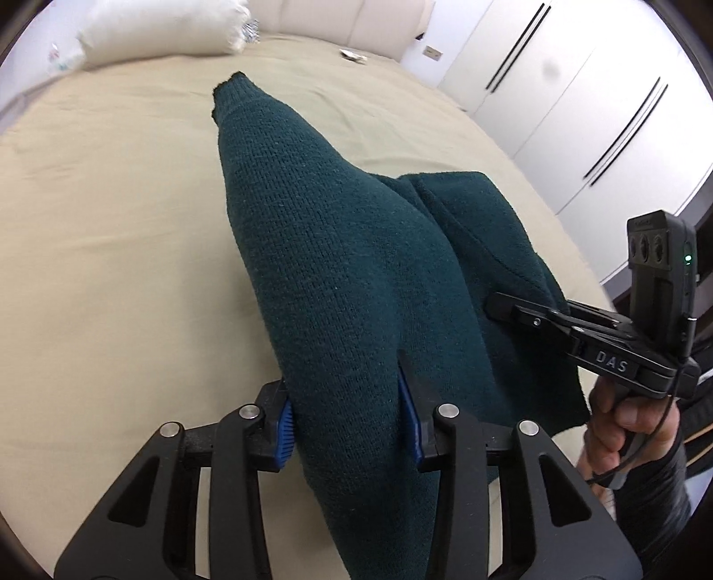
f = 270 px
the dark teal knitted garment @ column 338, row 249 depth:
0.09 m
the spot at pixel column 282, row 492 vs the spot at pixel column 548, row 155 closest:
The spot at pixel column 282, row 492
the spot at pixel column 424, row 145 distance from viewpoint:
0.56 m
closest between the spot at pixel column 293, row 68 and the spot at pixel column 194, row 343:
The spot at pixel column 194, row 343
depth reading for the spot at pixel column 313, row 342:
0.09 m
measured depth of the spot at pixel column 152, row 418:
0.14 m
